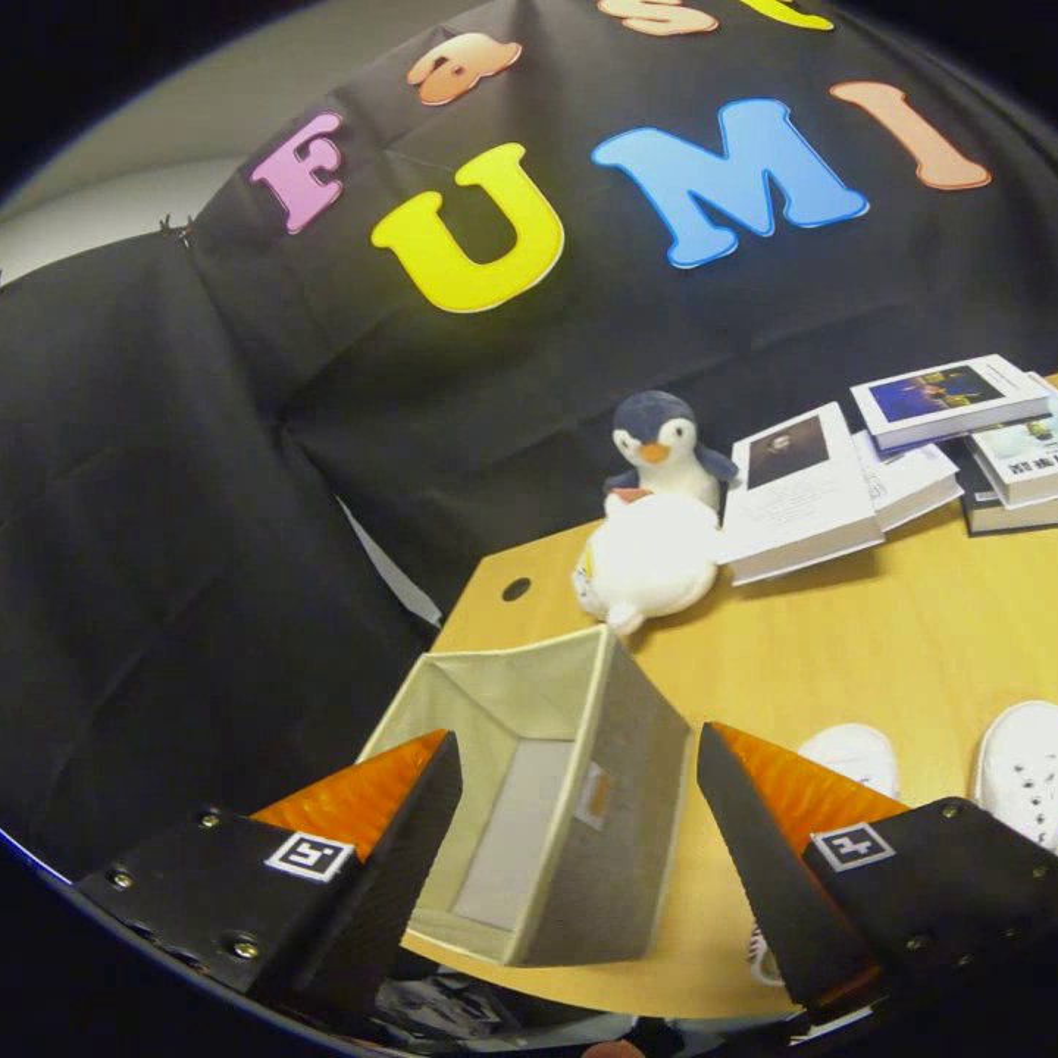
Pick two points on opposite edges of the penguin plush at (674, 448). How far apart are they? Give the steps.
True size ≈ 14.2 cm
Edges: (613, 438), (726, 457)
Apparent size = √((726 − 613)² + (457 − 438)²) = 115 px
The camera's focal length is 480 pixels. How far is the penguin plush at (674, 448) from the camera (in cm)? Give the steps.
Distance from the camera = focal length × true size / apparent size = 480 × 14.2 / 115 = 59.3 cm
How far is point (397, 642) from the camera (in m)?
1.04
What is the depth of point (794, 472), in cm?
49.6
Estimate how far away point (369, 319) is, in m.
0.76
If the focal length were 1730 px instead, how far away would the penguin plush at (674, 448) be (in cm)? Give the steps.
Distance from the camera = focal length × true size / apparent size = 1730 × 14.2 / 115 = 213.6 cm
